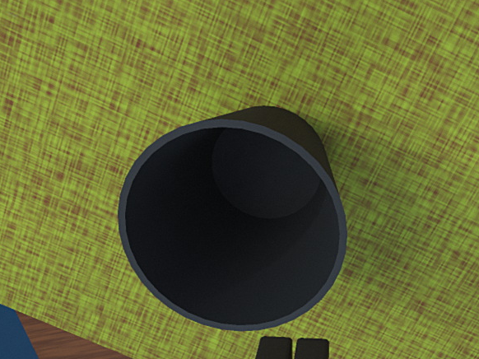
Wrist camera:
| forward reach from the jaw tips to the cup | 6.6 inches |
| Up or down in image to aim the fingers at the spot at pixel (275, 30) | Up |
| required lateral move for the spot at pixel (275, 30) | Left |
| TCP centering move for the spot at pixel (116, 19) | Left 4.1 inches / up 2.5 inches |
